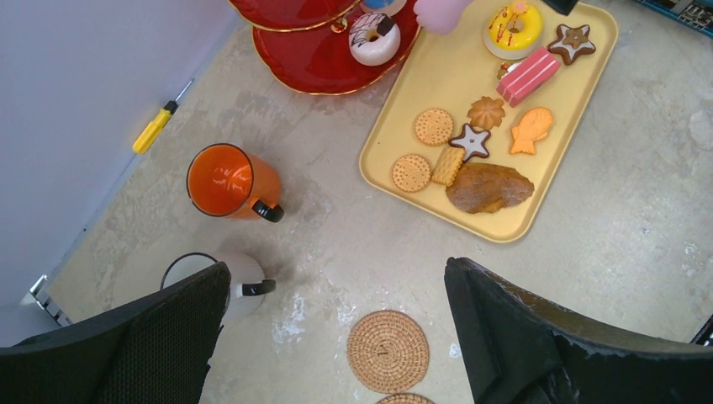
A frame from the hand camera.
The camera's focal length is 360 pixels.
Which is closer to the tips of the gripper's fingers, the orange mug at [231, 180] or the white mug at [250, 286]?
A. the white mug
B. the orange mug
A.
Does the gripper move toward the star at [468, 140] when it travels right?
A. No
B. Yes
B.
In this photo, which way must the star travel vertically to reach the white mug at [250, 286]: up or down?
A. down
B. up
A.
